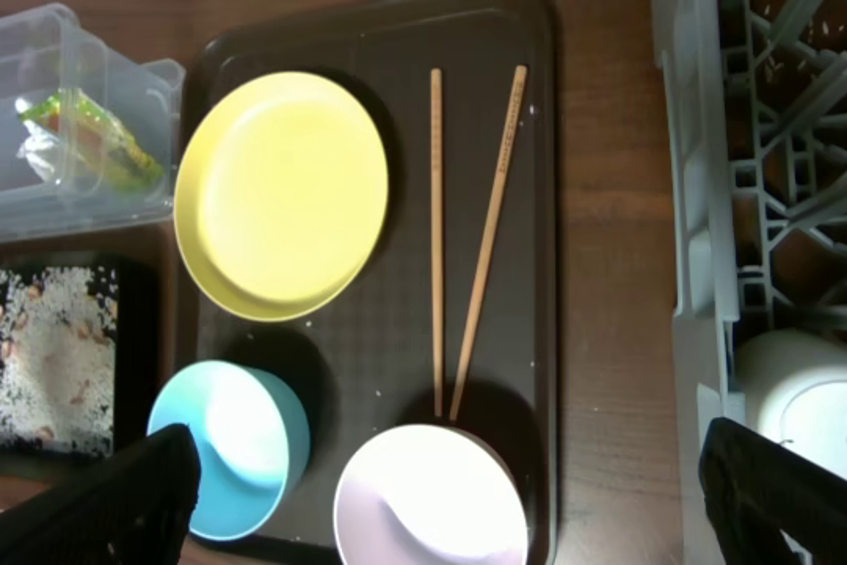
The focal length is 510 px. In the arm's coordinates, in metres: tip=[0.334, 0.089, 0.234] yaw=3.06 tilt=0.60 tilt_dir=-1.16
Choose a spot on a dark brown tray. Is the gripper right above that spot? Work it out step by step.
Dark brown tray: at (352, 355)
Going straight down, the gripper lands at: (557, 371)
Offset right in the image ~ -0.144 m
Offset up in the image ~ 0.006 m
Image right, in the arm's axes = (cos(yaw), sin(yaw)) = (cos(3.06), sin(3.06)) = (-0.997, 0.082)
Image up, in the arm's axes = (-sin(yaw), cos(yaw)) = (-0.082, -0.997)
Move = offset right * image right + offset up * image up = -0.144 * (-0.997, 0.082) + 0.006 * (-0.082, -0.997) = (0.143, -0.018) m
New position = tip + move = (0.334, 0.089) + (0.143, -0.018) = (0.477, 0.071) m
Distance to move = sqrt(0.143**2 + (-0.018)**2) = 0.144 m
Lined up (within 0.02 m)? 0.144 >= 0.02, so no
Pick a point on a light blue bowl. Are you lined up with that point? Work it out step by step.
Light blue bowl: at (236, 504)
Going straight down, the gripper lands at: (557, 371)
Offset right in the image ~ -0.226 m
Offset up in the image ~ -0.102 m
Image right, in the arm's axes = (cos(yaw), sin(yaw)) = (cos(3.06), sin(3.06)) = (-0.997, 0.082)
Image up, in the arm's axes = (-sin(yaw), cos(yaw)) = (-0.082, -0.997)
Move = offset right * image right + offset up * image up = -0.226 * (-0.997, 0.082) + (-0.102) * (-0.082, -0.997) = (0.234, 0.083) m
New position = tip + move = (0.334, 0.089) + (0.234, 0.083) = (0.568, 0.172) m
Distance to move = sqrt(0.234**2 + 0.083**2) = 0.248 m
Lined up (within 0.02 m)? 0.248 >= 0.02, so no
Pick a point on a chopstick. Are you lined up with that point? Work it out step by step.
Chopstick: at (523, 69)
Going straight down, the gripper lands at: (557, 371)
Offset right in the image ~ -0.018 m
Offset up in the image ~ 0.197 m
Image right, in the arm's axes = (cos(yaw), sin(yaw)) = (cos(3.06), sin(3.06)) = (-0.997, 0.082)
Image up, in the arm's axes = (-sin(yaw), cos(yaw)) = (-0.082, -0.997)
Move = offset right * image right + offset up * image up = -0.018 * (-0.997, 0.082) + 0.197 * (-0.082, -0.997) = (0.002, -0.198) m
New position = tip + move = (0.334, 0.089) + (0.002, -0.198) = (0.336, -0.109) m
Distance to move = sqrt(0.002**2 + (-0.198)**2) = 0.198 m
Lined up (within 0.02 m)? 0.198 >= 0.02, so no
